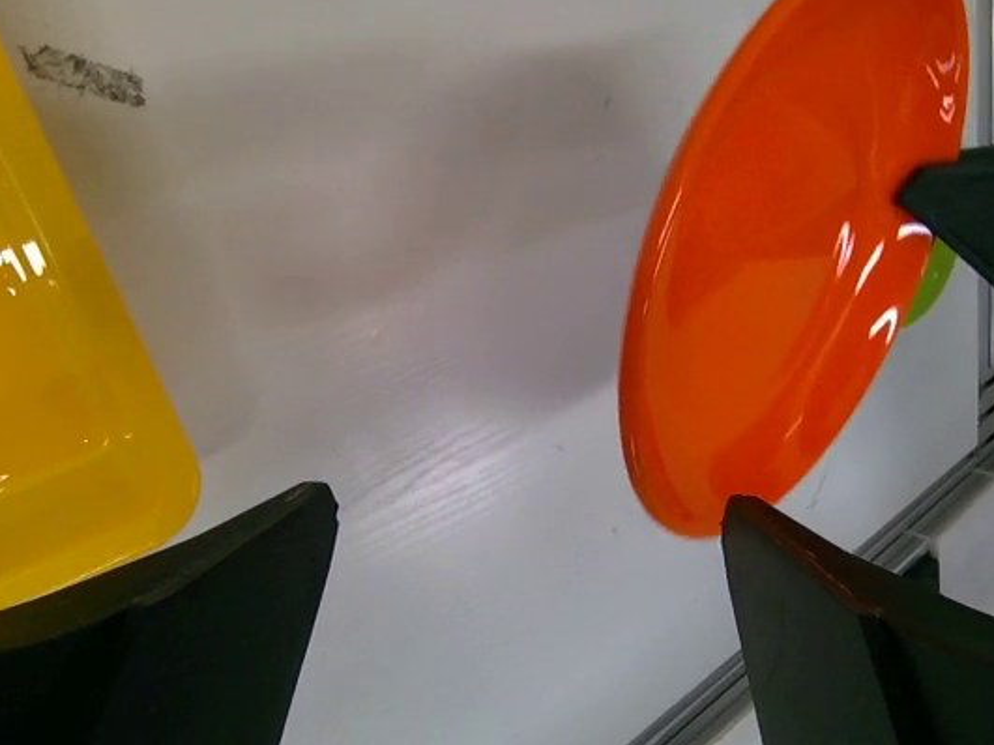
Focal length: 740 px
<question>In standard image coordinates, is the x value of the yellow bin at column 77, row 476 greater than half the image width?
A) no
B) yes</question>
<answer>A</answer>
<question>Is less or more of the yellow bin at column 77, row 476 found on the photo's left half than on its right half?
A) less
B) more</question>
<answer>B</answer>
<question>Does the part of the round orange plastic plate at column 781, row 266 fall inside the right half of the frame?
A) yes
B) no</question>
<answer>A</answer>
